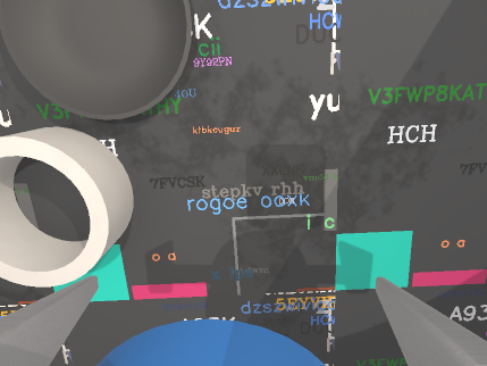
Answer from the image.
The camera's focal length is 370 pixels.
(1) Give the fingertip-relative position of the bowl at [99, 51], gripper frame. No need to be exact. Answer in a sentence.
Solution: That's 10 cm left, 10 cm up and 13 cm forward.
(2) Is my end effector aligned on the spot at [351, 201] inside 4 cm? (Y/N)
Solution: N.
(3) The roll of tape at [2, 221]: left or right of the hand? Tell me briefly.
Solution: Going by the photo, left.
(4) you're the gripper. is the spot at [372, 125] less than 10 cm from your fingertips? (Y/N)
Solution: N.
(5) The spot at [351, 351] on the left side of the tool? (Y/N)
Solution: N.
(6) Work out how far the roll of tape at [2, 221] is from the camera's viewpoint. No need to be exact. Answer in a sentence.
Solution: It's roughly 26 cm from the lens.
